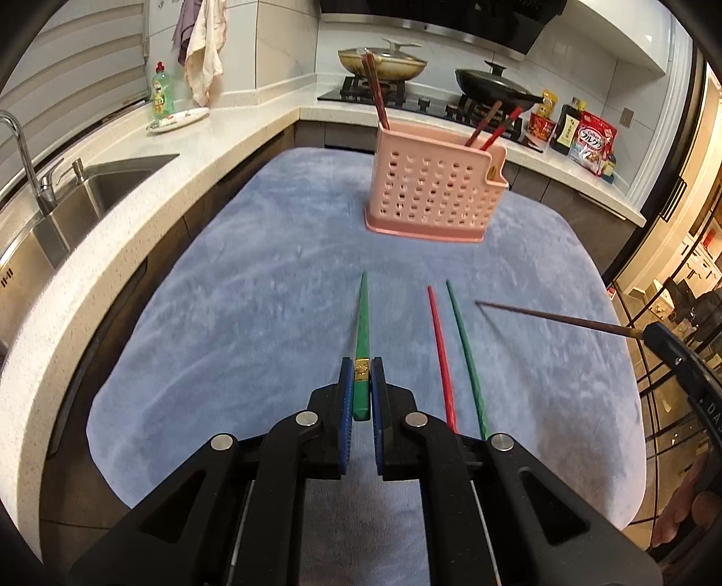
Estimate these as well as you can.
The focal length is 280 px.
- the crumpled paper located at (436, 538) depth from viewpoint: not in this picture
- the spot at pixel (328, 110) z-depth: 65.6 centimetres
